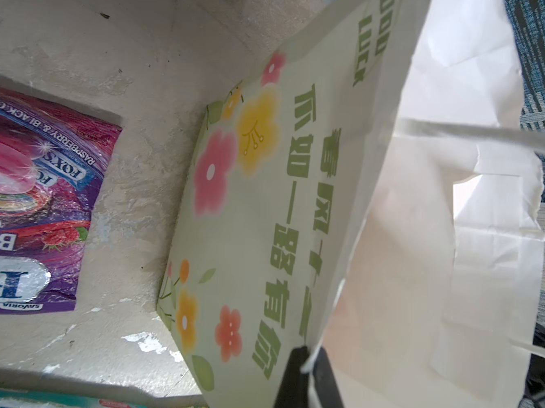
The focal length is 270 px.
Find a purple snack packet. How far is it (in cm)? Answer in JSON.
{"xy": [20, 153], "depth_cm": 18.9}
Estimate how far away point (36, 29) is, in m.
0.212
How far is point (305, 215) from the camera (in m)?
0.103
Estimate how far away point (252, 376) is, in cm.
11.4
